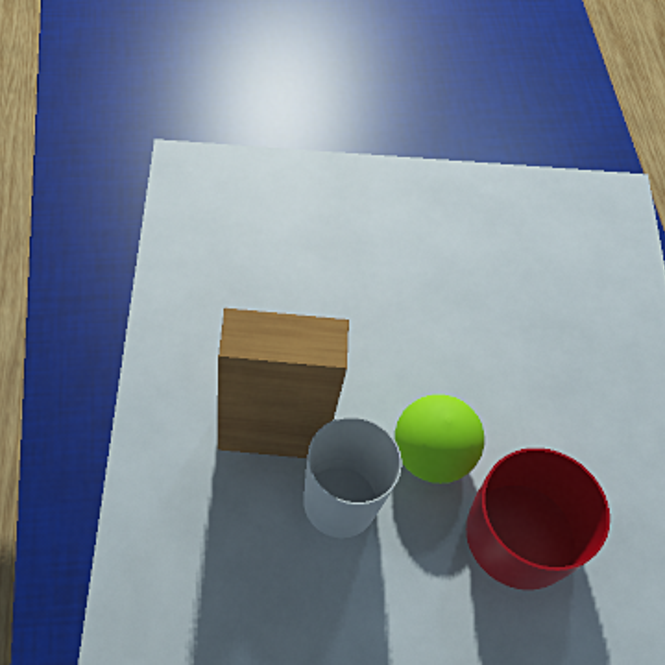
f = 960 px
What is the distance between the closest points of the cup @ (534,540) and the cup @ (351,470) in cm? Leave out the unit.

6

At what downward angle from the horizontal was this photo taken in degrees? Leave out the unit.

59

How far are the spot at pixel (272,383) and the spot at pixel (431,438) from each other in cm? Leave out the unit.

13

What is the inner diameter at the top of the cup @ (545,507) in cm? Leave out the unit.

8

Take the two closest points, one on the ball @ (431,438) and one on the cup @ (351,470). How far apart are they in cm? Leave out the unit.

2

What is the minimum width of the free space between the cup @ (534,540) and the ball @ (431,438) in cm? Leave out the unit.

1

